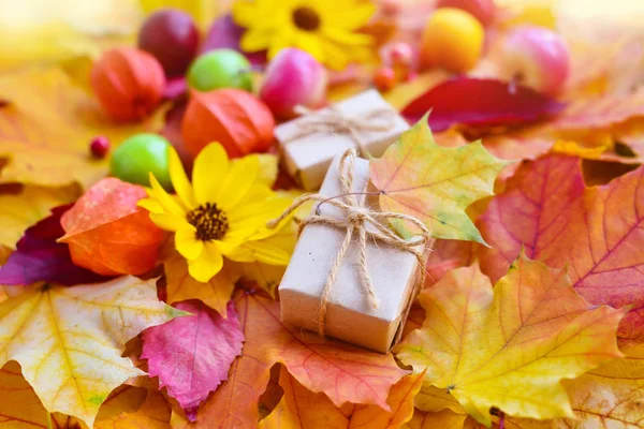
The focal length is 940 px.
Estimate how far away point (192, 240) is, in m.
0.354
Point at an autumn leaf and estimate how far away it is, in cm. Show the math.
Pixel: (509, 340)
Endpoints: (397, 346), (614, 338)
Span in the image = √((614 - 397)² + (346 - 338)²) = 217 px
Actual span ≈ 7.5 cm
Depth = focal length × actual span / span in the image = 940 × 7.5 / 217 = 32.5 cm
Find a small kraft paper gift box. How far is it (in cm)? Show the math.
Pixel: (352, 263)
Endpoints: (348, 151), (356, 344)
Span in the image = √((356 - 348)² + (344 - 151)²) = 193 px
Actual span ≈ 6.8 cm
Depth = focal length × actual span / span in the image = 940 × 6.8 / 193 = 33.1 cm
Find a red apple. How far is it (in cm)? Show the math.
Pixel: (293, 83)
Endpoints: (271, 111), (313, 58)
Span in the image = √((313 - 271)² + (111 - 58)²) = 68 px
Actual span ≈ 3.0 cm
Depth = focal length × actual span / span in the image = 940 × 3.0 / 68 = 41.5 cm
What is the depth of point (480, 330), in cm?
33.4
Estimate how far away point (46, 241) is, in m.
0.363
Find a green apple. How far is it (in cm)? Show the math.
Pixel: (220, 71)
Endpoints: (188, 73), (249, 70)
Span in the image = √((249 - 188)² + (73 - 70)²) = 61 px
Actual span ≈ 2.8 cm
Depth = focal length × actual span / span in the image = 940 × 2.8 / 61 = 43.1 cm
